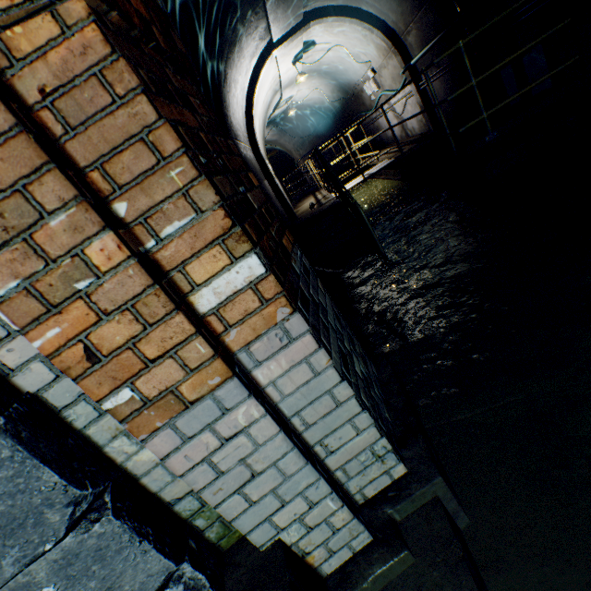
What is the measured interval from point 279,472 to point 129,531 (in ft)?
1.61

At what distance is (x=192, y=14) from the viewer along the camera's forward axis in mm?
3711

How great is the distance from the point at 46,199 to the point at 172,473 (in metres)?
0.99

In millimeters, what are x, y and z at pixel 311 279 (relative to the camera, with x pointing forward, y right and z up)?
(1710, 94, 94)

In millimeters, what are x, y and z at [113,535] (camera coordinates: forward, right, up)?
(894, -551, -725)

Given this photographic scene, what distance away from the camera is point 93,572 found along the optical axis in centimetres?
89

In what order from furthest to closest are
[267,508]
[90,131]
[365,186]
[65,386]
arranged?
[365,186]
[267,508]
[65,386]
[90,131]

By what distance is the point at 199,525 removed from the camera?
1185 mm

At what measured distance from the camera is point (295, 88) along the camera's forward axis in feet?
38.6

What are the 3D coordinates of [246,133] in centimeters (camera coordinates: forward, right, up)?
(760, -127, 417)

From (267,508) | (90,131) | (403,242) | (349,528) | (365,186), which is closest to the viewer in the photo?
(90,131)

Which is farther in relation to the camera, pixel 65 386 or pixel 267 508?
pixel 267 508

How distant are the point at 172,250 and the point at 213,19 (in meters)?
5.23

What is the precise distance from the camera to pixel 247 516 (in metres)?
1.10

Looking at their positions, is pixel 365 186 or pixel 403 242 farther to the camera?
pixel 365 186

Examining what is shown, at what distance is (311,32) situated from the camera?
7898 millimetres

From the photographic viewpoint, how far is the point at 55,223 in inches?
29.8

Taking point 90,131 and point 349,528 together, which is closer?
point 90,131

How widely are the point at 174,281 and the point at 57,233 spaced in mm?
336

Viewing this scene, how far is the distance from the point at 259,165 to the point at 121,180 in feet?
25.6

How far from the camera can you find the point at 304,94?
13156 millimetres

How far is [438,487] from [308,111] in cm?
1656

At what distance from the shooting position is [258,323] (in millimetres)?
1101
